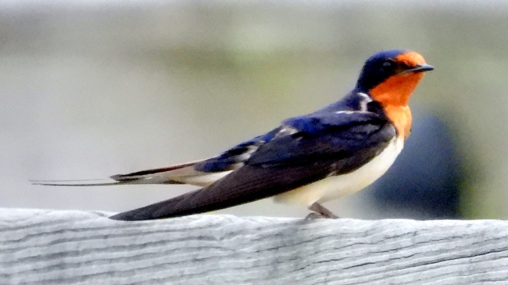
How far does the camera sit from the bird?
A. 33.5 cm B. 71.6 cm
A
